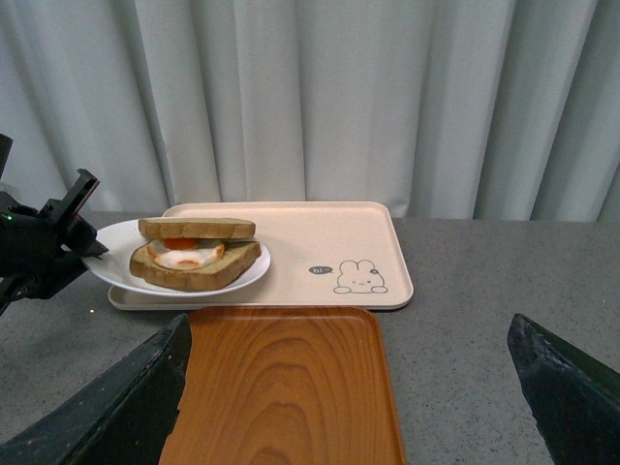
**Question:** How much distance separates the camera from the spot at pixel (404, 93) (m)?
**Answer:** 0.561 metres

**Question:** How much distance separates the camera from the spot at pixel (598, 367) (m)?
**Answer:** 0.077 metres

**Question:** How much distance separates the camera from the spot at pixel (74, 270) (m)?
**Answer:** 0.409 metres

